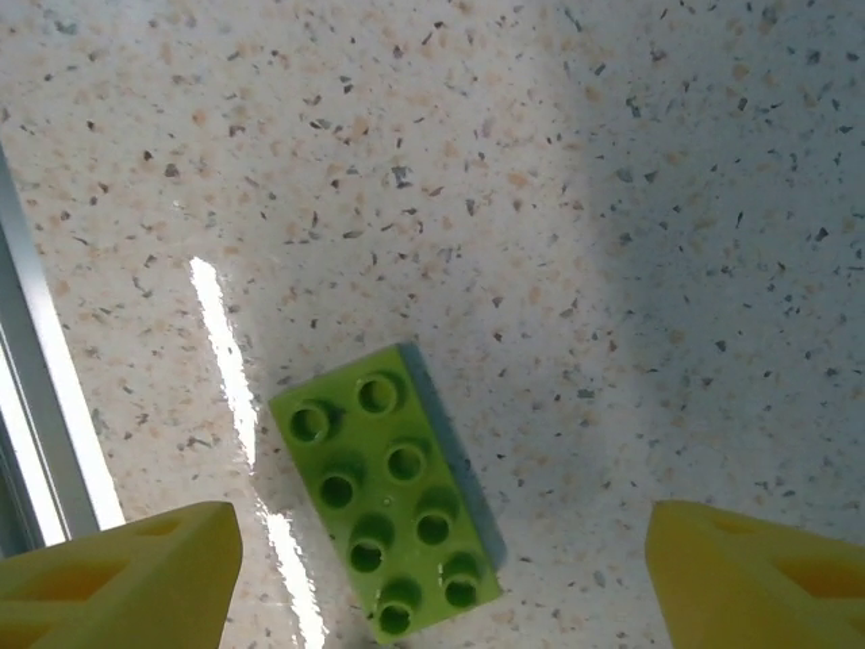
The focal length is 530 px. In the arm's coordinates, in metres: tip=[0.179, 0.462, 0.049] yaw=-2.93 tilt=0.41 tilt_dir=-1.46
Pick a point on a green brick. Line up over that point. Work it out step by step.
Green brick: at (385, 507)
Where the gripper would land: (436, 478)
Gap right in the image ≈ -0.011 m
Gap up in the image ≈ -0.006 m
Image right, in the arm's axes = (cos(yaw), sin(yaw)) = (cos(-2.93), sin(-2.93)) = (-0.978, -0.210)
Image up, in the arm's axes = (-sin(yaw), cos(yaw)) = (0.210, -0.978)
Move = gap right × image right + gap up × image up = -0.011 × (-0.978, -0.210) + (-0.006) × (0.210, -0.978) = (0.009, 0.008) m
Goal = tip + move = (0.179, 0.462) + (0.009, 0.008) = (0.188, 0.470) m
Length of the move = √(0.009² + 0.008²) = 0.012 m
Lined up before moving (within 0.02 m)? 0.012 < 0.02, so yes
